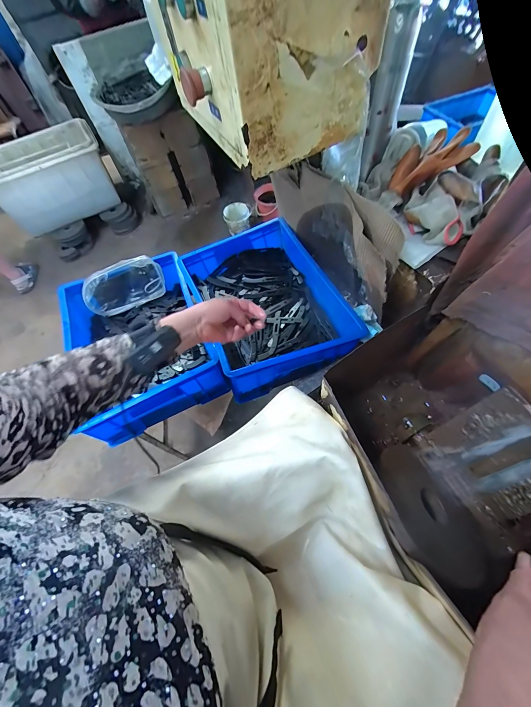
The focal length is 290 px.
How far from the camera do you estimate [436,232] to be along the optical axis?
17.95 inches

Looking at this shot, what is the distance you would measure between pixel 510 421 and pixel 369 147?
20.22 inches

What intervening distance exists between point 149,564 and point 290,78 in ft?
1.633

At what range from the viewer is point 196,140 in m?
1.726

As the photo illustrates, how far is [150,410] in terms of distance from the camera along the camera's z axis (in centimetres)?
58.7

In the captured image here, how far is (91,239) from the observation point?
1.919m

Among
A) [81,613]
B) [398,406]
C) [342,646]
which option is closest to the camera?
[81,613]

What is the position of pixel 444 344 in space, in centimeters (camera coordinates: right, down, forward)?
(29.1, -1.4, 46.4)

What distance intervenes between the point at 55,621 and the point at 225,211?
1.938 meters

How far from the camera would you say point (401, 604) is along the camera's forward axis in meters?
0.338

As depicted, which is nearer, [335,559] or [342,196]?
[335,559]

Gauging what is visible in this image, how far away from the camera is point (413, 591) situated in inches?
14.37

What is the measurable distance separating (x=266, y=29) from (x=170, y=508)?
0.531m

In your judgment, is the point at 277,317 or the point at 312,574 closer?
the point at 312,574

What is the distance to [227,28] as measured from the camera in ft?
0.938

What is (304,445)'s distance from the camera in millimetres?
394

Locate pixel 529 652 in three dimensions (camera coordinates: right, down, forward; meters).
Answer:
(0.219, 0.248, 0.236)

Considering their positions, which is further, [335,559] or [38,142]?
[38,142]

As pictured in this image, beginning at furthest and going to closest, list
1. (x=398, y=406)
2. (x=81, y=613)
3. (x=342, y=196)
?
(x=398, y=406) → (x=342, y=196) → (x=81, y=613)

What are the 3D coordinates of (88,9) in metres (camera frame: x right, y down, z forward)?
(-1.001, -1.941, 1.610)

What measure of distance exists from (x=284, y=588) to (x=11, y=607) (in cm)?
35.1

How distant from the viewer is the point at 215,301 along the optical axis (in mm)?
457

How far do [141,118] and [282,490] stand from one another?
6.383ft
